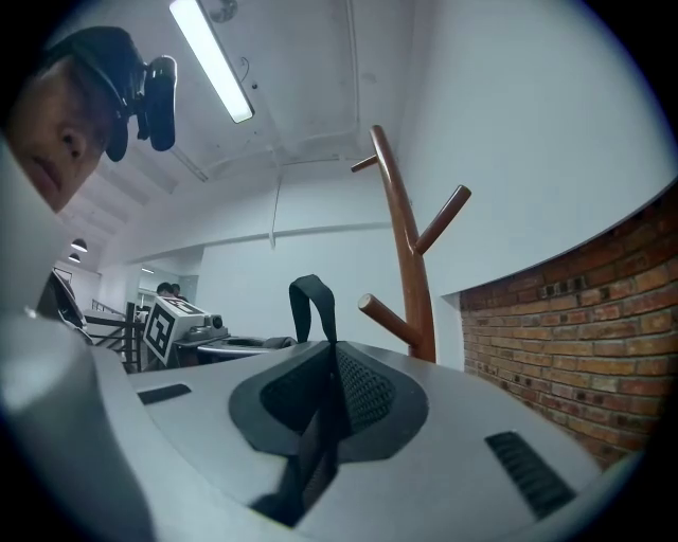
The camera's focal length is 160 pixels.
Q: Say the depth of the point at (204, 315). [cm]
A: 19.4 centimeters
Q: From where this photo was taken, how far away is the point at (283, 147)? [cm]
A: 162.7 centimeters
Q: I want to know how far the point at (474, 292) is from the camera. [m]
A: 0.872 meters
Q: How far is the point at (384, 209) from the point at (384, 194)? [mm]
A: 187 millimeters
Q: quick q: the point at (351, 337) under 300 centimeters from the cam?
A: yep
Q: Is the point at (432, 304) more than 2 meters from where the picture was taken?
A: nope
